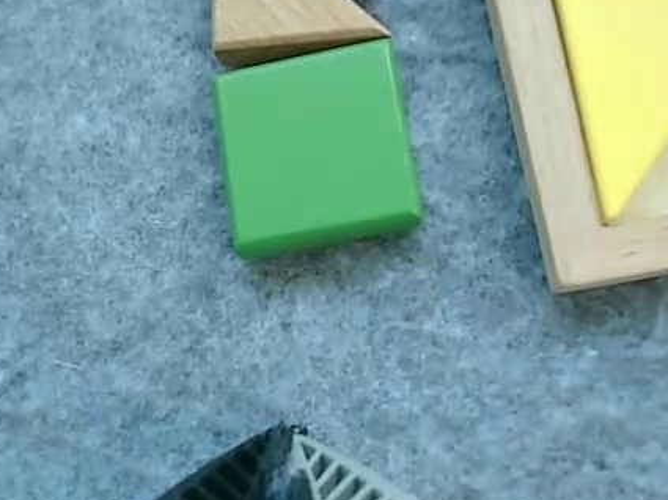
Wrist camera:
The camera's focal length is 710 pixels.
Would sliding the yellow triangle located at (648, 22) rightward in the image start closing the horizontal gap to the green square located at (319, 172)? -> no
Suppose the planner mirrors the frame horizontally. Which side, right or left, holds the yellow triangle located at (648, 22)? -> left
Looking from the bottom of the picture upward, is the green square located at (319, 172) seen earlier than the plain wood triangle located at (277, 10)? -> yes
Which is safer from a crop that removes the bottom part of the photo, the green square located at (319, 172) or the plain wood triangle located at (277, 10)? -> the plain wood triangle
